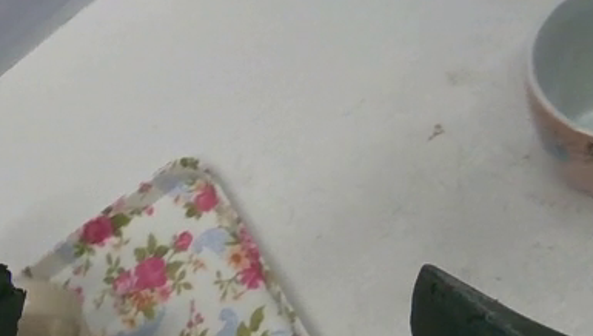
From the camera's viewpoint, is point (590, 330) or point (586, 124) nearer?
point (590, 330)

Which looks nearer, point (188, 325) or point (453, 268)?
point (453, 268)

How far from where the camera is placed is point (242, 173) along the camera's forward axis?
17.61 inches

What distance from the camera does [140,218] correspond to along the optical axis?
45.6cm

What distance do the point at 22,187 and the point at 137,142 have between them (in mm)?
106

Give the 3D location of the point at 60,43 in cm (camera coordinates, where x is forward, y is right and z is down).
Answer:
(55.5, -20.1, -10.5)

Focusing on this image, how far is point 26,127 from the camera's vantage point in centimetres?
53.0

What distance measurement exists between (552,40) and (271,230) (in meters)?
0.195

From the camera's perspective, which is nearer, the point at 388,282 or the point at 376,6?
the point at 388,282

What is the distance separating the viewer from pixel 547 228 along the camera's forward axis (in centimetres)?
37.3

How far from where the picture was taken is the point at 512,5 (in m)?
0.433

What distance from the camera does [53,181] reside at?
19.64 inches

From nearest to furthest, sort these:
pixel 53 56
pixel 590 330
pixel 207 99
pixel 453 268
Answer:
1. pixel 590 330
2. pixel 453 268
3. pixel 207 99
4. pixel 53 56

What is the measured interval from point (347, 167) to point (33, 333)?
0.707 feet

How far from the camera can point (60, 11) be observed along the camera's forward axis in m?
0.574

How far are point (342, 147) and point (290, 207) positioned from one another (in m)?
0.051

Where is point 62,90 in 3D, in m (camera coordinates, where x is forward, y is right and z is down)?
(0.532, -0.192, -0.064)

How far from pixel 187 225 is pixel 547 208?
0.220 metres

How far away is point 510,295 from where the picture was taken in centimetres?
36.6

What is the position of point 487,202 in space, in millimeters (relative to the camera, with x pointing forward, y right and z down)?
(389, 107, 20)

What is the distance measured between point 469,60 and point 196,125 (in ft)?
0.615

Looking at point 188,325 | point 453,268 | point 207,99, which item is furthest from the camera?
point 207,99

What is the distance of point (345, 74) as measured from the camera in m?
0.453
